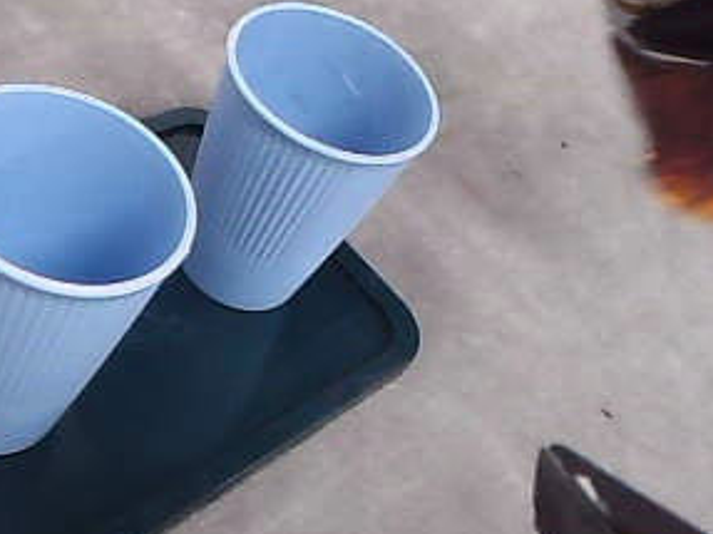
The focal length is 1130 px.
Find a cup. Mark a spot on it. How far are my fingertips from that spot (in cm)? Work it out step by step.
Where the fingertips would meet: pixel (211, 485), depth ≈ 12.3 cm
Cup: pixel (324, 113), depth ≈ 46.3 cm
Forward = object depth - fingertip depth = 46.3 - 12.3 = 34.0 cm
Right of the fingertips ≈ 4.9 cm
Down from the fingertips ≈ -7.2 cm
Straight-line distance = √(forward² + right² + down²) = √(34.0² + 4.9² + (-7.2)²) = 35.1 cm
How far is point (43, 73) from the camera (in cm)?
53.6
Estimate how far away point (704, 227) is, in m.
0.638
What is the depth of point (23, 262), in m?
0.394
